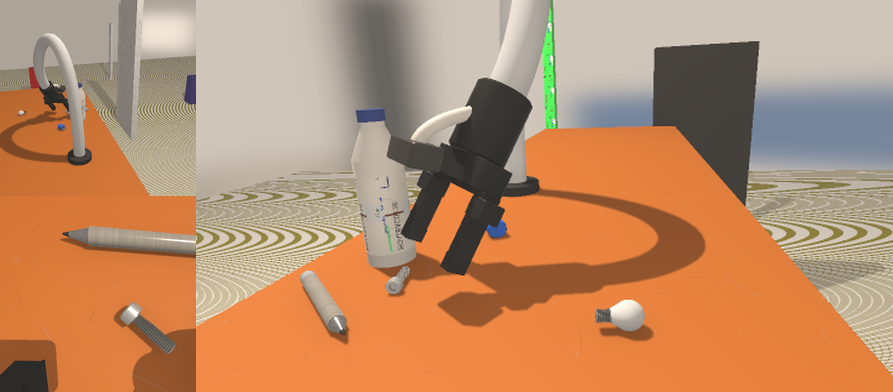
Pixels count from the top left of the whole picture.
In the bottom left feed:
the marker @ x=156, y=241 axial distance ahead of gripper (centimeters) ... 7
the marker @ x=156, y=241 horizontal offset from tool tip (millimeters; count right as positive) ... 24
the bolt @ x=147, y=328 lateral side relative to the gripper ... right
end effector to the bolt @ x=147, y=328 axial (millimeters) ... 34
